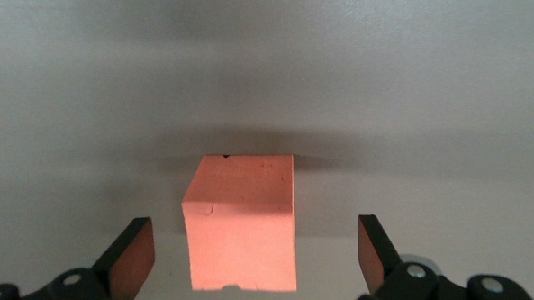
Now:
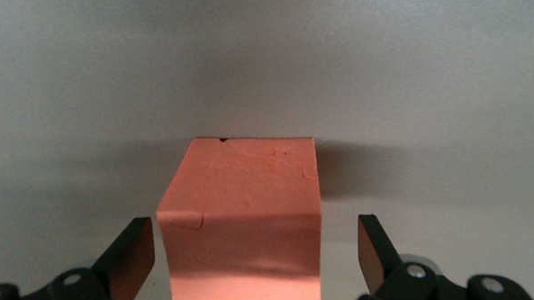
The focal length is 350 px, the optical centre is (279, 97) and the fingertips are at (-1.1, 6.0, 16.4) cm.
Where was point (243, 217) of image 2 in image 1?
[240, 206]
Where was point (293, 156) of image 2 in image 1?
[276, 167]
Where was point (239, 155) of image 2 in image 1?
[237, 166]
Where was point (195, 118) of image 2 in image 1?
[206, 138]
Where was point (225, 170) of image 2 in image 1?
[228, 177]
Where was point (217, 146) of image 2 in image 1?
[221, 160]
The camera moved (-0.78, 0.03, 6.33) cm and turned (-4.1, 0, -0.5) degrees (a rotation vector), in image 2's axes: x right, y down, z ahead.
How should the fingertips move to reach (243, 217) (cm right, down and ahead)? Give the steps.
Match in image 1: (240, 206)
Lens distortion: small
With the camera's turn undone = (240, 206) rotated by (4.1, 0, 0.5) degrees = (240, 179)
Parallax in y = 179 - 217 = -38 px
Pixels from centre = 179 - 97 = 82 px
Depth = (focal length * move down - pixels from centre * move ahead) / parallax = (350 * 0.03 - 82 * 6.33) / (-38) = (10.5 - 519.06) / (-38) = -508.56 / (-38) = 13.4 cm
Right of the camera = (x - centre x) * depth / focal length = (243 - 279) * 13.4 / 350 = -1.4 cm
Down from the camera = (y - centre y) * depth / focal length = (217 - 97) * 13.4 / 350 = 4.6 cm
From the fingertips = (right, down, depth) - fingertips = (-1.4, 4.6, 13.4) - (-1.1, 6.0, 16.4) = (-0.3, -1.4, -3.0) cm
Would closing now pinch that exact spot? maybe
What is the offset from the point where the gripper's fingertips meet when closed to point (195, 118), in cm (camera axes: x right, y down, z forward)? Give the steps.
Match in image 1: (206, 138)
Lens distortion: small
With the camera's turn undone = (206, 138) rotated by (4.1, 0, 0.5) degrees = (206, 112)
Parallax in x = 206 - 195 = 11 px
Pixels from centre = 206 - 279 = -73 px
Depth = (focal length * move right - pixels from centre * move ahead) / parallax = (350 * (-0.78) - (-73) * 6.33) / 11 = (-273 - (-462.09)) / 11 = 189.09 / 11 = 17.2 cm
Right of the camera = (x - centre x) * depth / focal length = (195 - 279) * 17.2 / 350 = -4.1 cm
Down from the camera = (y - centre y) * depth / focal length = (118 - 97) * 17.2 / 350 = 1.0 cm
From the fingertips = (right, down, depth) - fingertips = (-4.1, 1.0, 17.2) - (-1.1, 6.0, 16.4) = (-3.0, -5.0, 0.8) cm
Would closing now pinch that exact spot? no
